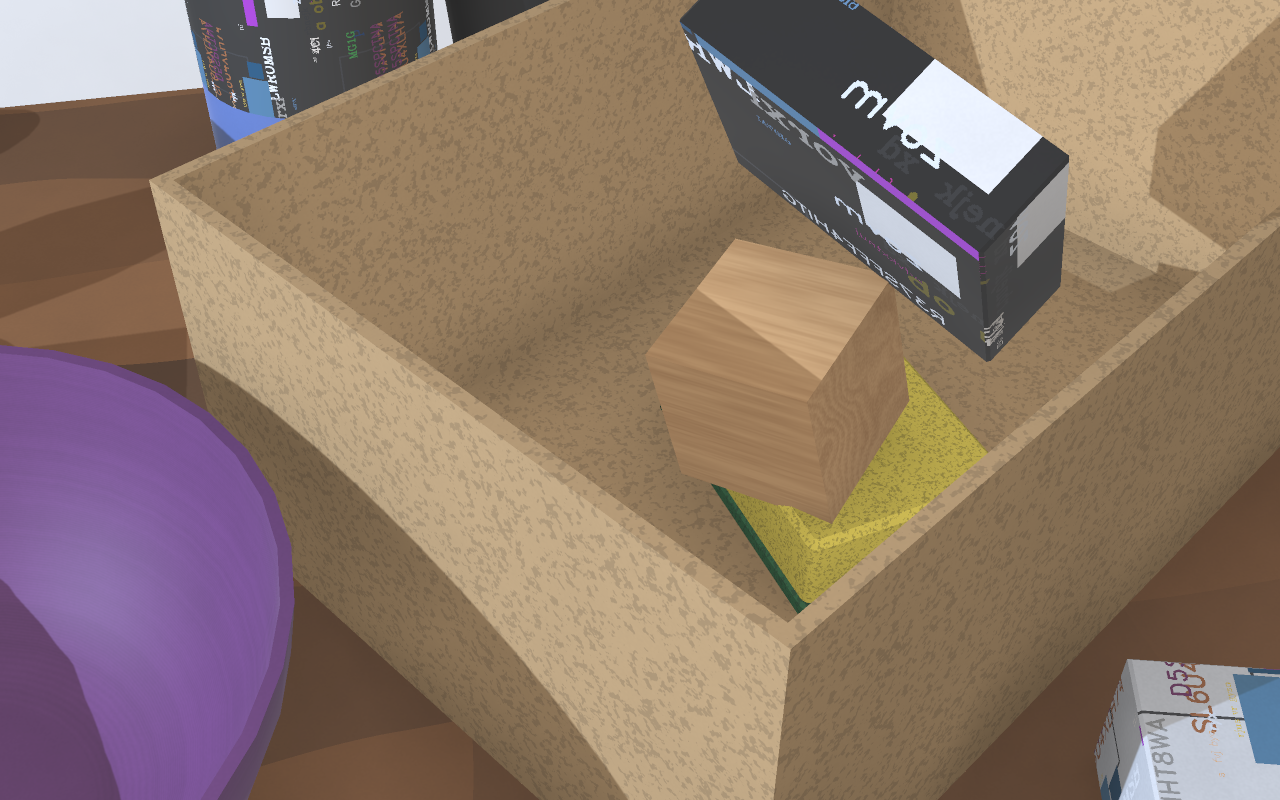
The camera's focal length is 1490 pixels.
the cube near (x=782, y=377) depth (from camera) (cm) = 36.5
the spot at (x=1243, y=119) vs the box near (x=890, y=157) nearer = box near (x=890, y=157)
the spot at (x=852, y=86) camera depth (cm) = 31.7
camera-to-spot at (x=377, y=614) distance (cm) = 38.6
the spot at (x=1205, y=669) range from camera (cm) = 34.9
